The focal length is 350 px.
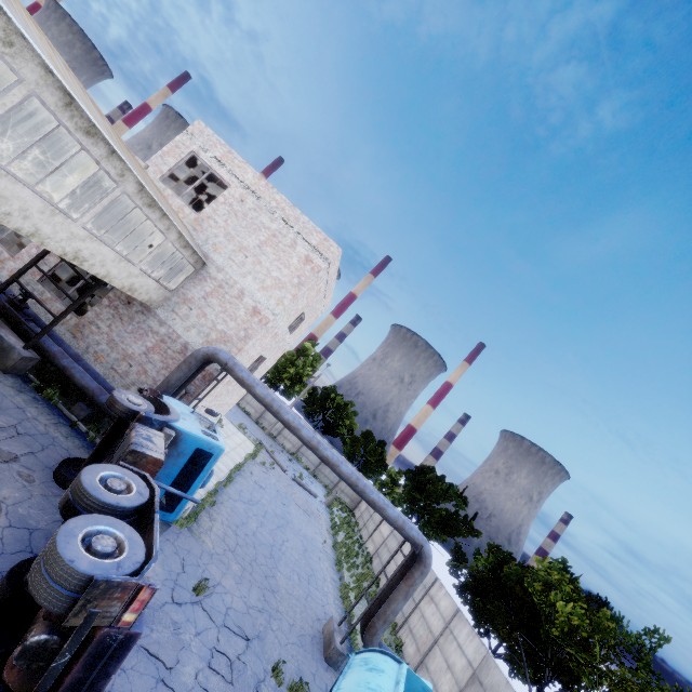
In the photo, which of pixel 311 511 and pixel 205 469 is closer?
pixel 205 469

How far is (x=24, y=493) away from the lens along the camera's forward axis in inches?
331

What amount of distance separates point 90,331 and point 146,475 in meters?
11.0

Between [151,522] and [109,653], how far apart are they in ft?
6.13

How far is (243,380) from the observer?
1334cm

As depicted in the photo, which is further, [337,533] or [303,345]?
[303,345]

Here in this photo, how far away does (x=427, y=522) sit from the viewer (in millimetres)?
30016

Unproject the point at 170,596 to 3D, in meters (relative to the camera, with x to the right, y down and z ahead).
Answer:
(-4.69, 6.67, 9.23)

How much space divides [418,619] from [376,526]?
41.0 ft

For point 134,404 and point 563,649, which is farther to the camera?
point 563,649

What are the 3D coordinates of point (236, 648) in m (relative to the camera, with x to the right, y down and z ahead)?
(-3.00, 8.26, 9.45)

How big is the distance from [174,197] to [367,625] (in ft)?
66.0

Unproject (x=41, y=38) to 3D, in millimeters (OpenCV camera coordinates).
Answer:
(-6027, -6091, 6852)

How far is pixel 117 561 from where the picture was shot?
5000mm

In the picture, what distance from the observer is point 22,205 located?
308 inches

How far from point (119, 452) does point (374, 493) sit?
29.1 ft

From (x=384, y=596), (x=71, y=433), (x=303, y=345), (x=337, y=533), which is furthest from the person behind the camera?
(x=303, y=345)

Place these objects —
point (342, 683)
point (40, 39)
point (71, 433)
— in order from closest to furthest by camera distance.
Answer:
point (40, 39) < point (342, 683) < point (71, 433)

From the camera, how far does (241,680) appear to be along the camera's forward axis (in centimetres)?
870

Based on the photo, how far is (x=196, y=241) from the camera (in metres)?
16.1

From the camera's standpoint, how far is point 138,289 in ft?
44.0

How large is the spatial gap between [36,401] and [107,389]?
2227mm

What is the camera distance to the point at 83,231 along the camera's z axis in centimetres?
959
